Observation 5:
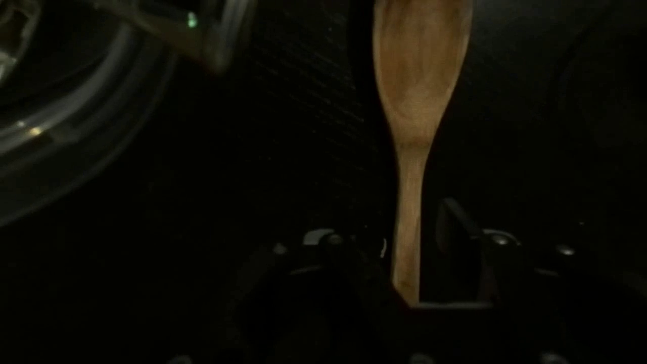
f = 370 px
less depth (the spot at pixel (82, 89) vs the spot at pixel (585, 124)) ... the spot at pixel (82, 89)
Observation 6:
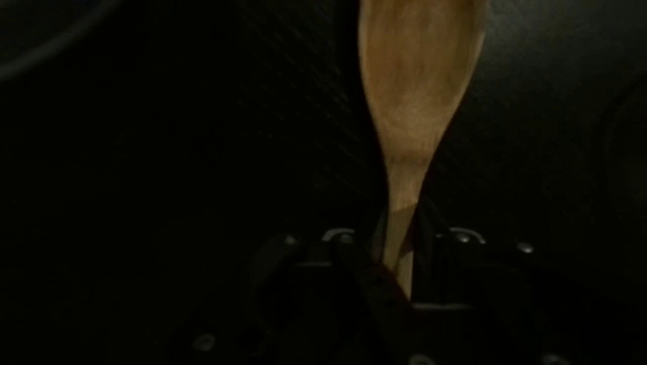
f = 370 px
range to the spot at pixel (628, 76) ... 17.1 centimeters
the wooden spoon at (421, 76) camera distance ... 14.5 centimeters
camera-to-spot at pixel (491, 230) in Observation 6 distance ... 18.5 centimeters
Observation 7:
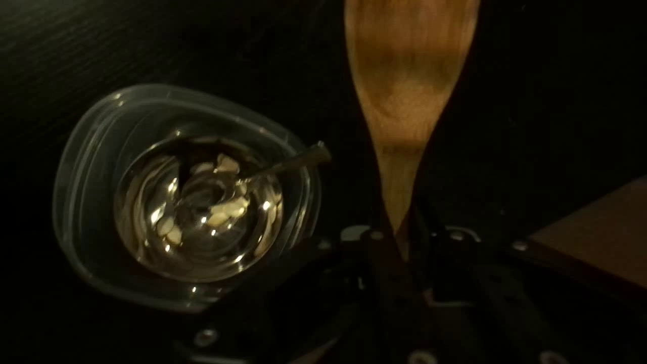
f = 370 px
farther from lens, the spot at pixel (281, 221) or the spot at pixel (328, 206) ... the spot at pixel (328, 206)
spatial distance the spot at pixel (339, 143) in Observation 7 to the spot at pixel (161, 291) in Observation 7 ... 19.8 centimeters
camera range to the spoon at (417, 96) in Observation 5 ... 17.6 centimeters
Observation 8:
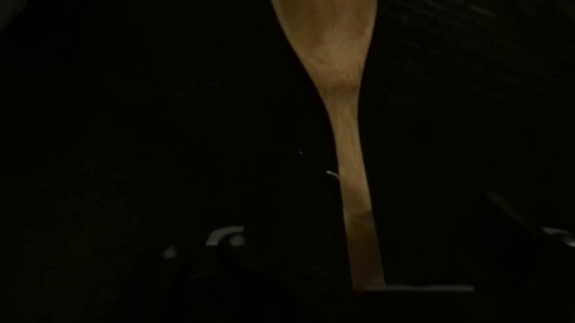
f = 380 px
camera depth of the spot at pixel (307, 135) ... 20.3 centimeters
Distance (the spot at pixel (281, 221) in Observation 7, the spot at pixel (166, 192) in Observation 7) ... 9.3 centimeters
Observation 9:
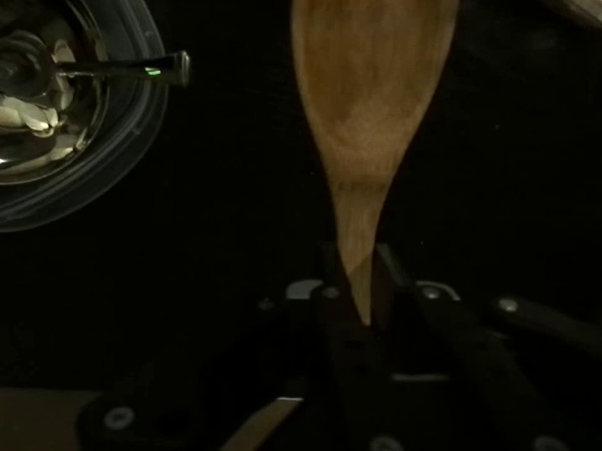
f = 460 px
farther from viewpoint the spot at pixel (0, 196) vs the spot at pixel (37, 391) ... the spot at pixel (37, 391)
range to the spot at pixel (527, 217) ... 39.4 centimeters
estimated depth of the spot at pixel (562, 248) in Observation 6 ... 19.8 centimeters
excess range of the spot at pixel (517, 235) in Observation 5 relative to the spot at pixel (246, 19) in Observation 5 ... 7.1 centimeters
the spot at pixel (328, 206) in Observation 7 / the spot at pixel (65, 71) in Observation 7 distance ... 25.0 centimeters
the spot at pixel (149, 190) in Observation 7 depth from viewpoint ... 28.1 centimeters
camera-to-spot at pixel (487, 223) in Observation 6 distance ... 18.4 centimeters
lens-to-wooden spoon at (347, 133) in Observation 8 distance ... 19.4 centimeters
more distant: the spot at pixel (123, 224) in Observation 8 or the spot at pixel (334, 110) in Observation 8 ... the spot at pixel (123, 224) in Observation 8
